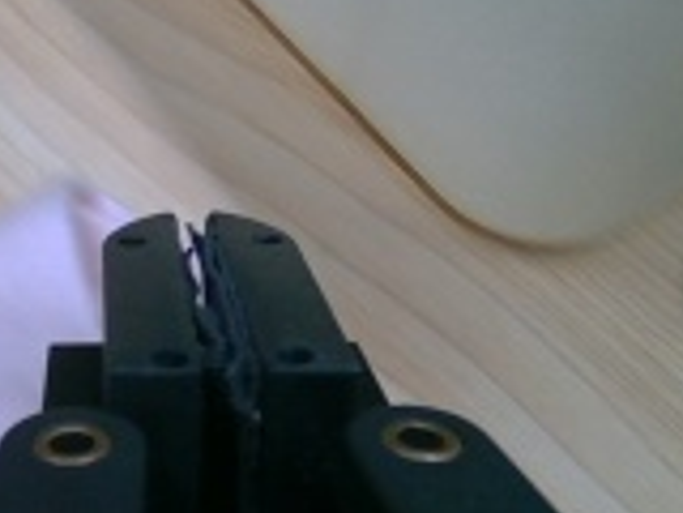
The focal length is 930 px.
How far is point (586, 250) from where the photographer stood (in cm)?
20.9

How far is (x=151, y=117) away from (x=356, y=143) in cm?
4.5

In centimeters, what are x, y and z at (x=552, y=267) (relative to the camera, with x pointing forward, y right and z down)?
(20.3, 4.1, 0.2)

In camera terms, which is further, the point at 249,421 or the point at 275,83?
the point at 275,83

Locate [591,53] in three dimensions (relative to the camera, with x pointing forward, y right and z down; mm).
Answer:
(161, 39, -33)

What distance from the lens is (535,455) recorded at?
176mm

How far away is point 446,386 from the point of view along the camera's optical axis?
7.03 inches

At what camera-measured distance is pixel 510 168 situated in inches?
7.32

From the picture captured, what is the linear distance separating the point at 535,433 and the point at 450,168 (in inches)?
2.11

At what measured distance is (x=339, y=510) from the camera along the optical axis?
2.92 inches

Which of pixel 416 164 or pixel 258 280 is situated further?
pixel 416 164

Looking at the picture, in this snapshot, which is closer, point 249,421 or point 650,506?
point 249,421

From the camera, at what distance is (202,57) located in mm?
213

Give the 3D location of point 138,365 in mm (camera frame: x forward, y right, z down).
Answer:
(71, -16, 9)

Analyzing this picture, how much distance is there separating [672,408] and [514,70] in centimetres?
6.9

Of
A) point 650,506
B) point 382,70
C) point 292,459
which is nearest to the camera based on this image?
point 292,459

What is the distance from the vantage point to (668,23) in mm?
153

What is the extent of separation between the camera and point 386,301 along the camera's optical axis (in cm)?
18.6

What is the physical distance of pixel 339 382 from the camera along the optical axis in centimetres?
7.2

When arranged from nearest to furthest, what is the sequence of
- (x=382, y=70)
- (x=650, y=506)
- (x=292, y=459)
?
(x=292, y=459)
(x=650, y=506)
(x=382, y=70)
